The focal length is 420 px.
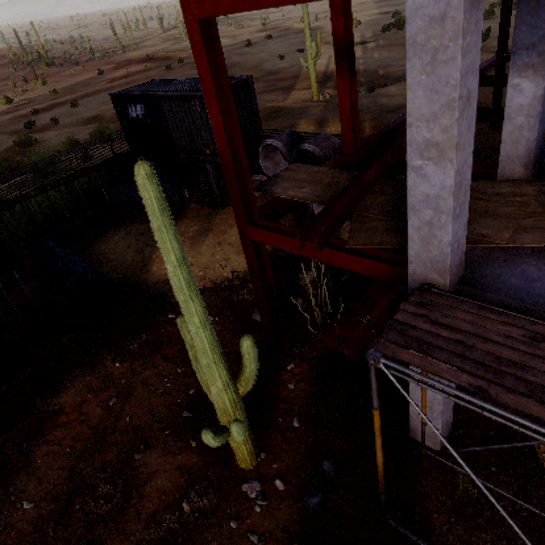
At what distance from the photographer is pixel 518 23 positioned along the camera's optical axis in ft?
22.5

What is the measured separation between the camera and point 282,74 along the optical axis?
57072 mm

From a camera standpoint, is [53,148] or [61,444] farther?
[53,148]

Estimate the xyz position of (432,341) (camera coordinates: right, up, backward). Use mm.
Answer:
(1912, -817, -4987)

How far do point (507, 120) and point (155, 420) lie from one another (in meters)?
9.76

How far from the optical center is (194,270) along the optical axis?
48.1 ft

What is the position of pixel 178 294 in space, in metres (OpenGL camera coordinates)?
(-1.34, -0.30, -6.12)

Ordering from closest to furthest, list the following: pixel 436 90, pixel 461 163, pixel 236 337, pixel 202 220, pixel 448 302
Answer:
pixel 436 90 < pixel 461 163 < pixel 448 302 < pixel 236 337 < pixel 202 220

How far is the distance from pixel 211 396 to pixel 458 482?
4649mm

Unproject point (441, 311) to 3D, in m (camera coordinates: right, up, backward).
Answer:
(2.19, -0.49, -5.38)

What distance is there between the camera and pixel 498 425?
27.1ft

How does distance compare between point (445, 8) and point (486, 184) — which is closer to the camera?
point (445, 8)

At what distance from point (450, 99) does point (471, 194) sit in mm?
3810

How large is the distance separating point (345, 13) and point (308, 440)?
9322mm

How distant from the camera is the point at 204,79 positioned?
703cm

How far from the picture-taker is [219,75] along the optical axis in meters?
7.18

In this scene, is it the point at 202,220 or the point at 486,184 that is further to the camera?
the point at 202,220

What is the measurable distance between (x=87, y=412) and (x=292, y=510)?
18.5ft

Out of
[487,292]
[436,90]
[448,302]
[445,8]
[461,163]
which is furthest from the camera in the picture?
[487,292]

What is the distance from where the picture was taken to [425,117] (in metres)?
4.75

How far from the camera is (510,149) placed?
8.01m

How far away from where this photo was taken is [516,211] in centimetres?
702

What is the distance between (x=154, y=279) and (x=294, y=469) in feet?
28.2
